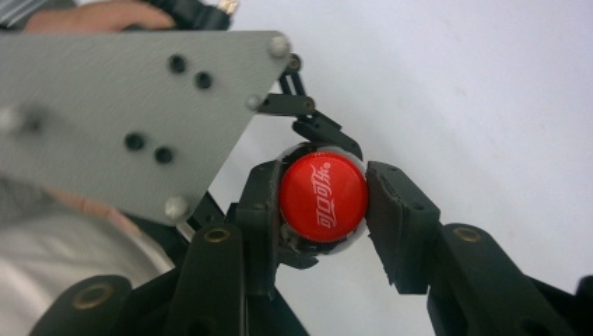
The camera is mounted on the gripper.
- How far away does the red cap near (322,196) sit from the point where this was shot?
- 10.1 centimeters
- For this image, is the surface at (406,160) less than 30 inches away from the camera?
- yes
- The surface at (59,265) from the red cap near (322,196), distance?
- 28.7 centimeters
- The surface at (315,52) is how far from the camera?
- 33.0 centimeters
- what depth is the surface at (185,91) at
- 9.9 centimeters
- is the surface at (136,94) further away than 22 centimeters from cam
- no
